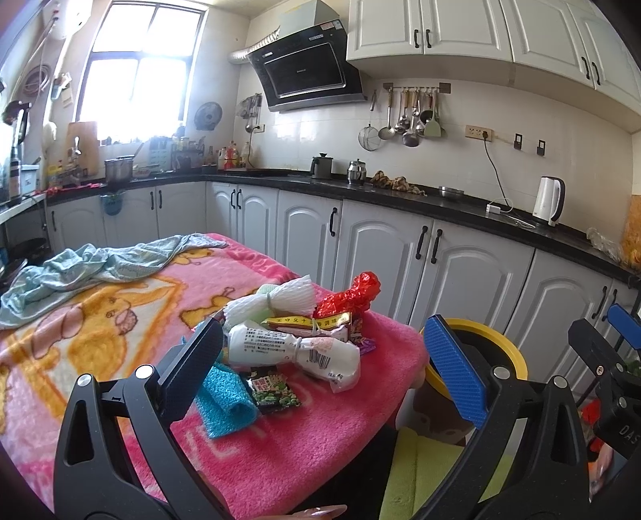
What is the true 3D distance from the point at (257, 148) to the point at (214, 125)? A rough figure will do. Reply in plain English.
0.5 m or so.
Which sits in front relative to the camera, the point at (222, 393) or the point at (257, 148)? Reply in plain English.
Closer: the point at (222, 393)
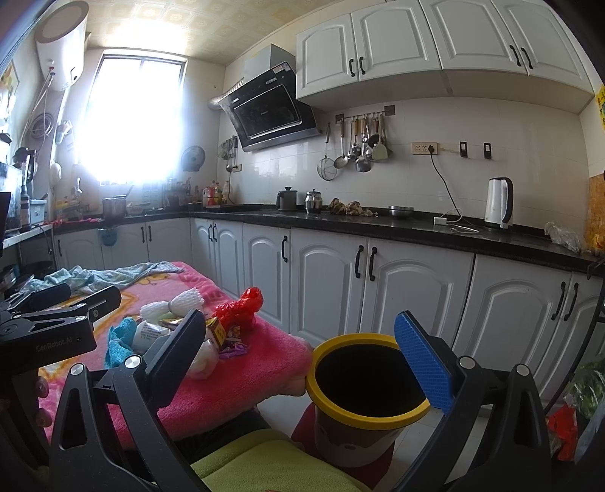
What is the true 3D distance from the point at (420, 357) to the point at (364, 178)? A rough figure will do. Reply in plain English.
1.4 m or so.
Which sits in front relative to the camera, the point at (364, 178) or the point at (390, 396)? Reply in plain English.
Closer: the point at (390, 396)
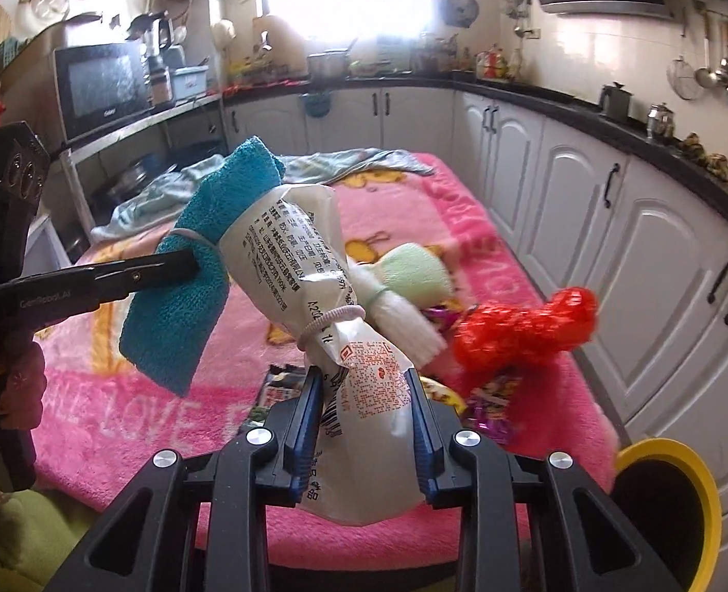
What is the true 3D distance from the point at (155, 342) to the point at (352, 91)? A rough figure will do. Reply in plain English.
1.7 m or so.
Which sits in front relative to the camera, the point at (155, 342) or the point at (352, 91)? Reply in plain English.
Closer: the point at (155, 342)
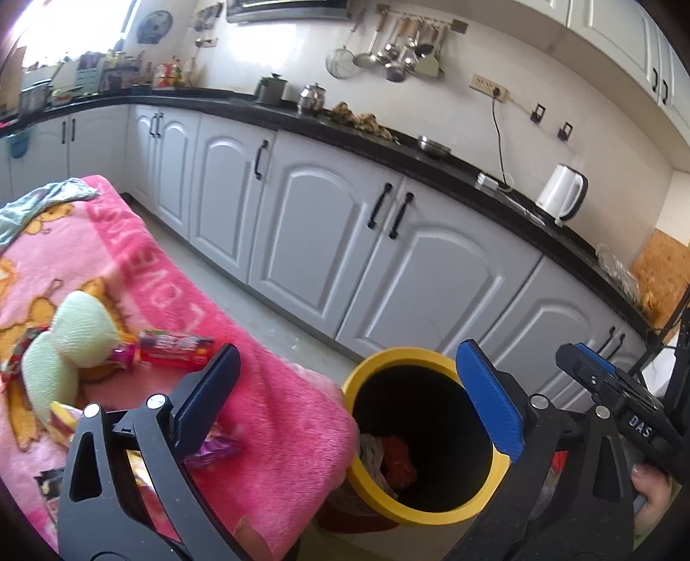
What is the true 3D distance from the point at (552, 386) to the point at (381, 474)? A rough figure will do. Reply in plain English.
0.6 m or so.
Which sits in front relative to the camera, the point at (353, 452) or the point at (562, 194)? Reply in plain English.
Closer: the point at (353, 452)
